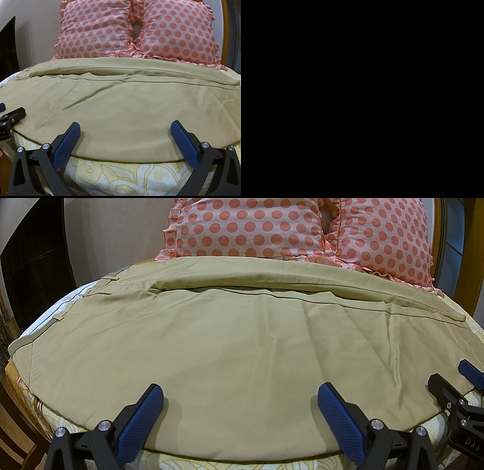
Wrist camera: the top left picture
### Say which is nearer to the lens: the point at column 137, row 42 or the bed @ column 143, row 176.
Should be the bed @ column 143, row 176.

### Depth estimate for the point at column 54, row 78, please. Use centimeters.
I'd estimate 25.8 centimeters.

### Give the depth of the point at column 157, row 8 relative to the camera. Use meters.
About 0.342 meters from the camera.

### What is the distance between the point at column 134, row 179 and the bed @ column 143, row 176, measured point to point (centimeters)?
Straight line: 0.8 centimeters.

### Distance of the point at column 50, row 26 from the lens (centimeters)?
54.0 centimeters from the camera.

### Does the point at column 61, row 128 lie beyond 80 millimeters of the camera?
yes

